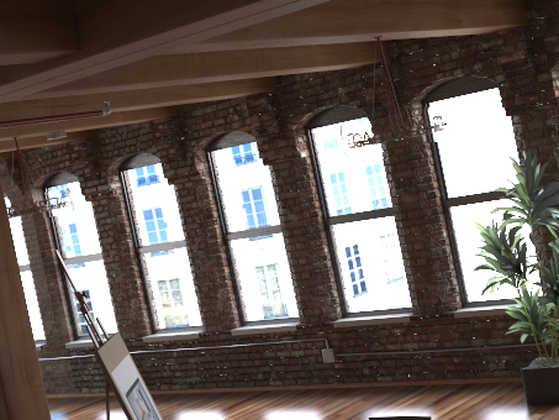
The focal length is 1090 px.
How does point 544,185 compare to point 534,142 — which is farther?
point 534,142

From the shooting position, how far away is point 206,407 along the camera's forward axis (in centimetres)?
1177

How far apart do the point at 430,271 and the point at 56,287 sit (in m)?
5.74

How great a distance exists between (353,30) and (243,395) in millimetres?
5693

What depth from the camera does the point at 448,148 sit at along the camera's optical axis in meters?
10.2

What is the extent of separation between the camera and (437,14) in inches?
321

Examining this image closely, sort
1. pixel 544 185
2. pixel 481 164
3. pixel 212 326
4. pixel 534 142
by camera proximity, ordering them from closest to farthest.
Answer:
pixel 544 185
pixel 534 142
pixel 481 164
pixel 212 326

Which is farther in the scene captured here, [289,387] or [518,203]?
[289,387]

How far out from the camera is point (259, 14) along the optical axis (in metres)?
5.19

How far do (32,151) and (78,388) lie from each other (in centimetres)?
304

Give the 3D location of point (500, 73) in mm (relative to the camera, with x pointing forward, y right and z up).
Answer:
(9487, 1943, 1200)

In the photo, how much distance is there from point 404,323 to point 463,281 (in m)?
0.75

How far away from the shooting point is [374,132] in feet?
24.4

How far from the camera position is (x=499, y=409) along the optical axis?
909cm

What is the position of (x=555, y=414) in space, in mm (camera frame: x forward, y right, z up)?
(8569, 2191, -1620)

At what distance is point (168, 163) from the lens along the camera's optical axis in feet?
40.3

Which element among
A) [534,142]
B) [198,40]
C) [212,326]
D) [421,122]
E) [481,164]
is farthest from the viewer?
[212,326]

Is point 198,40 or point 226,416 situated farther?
point 226,416

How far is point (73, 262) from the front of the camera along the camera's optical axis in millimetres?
14015

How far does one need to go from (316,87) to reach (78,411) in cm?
503

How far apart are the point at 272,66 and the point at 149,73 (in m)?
1.34

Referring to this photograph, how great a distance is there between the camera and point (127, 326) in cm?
1331

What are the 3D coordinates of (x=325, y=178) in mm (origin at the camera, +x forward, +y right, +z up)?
(11235, 473, 324)
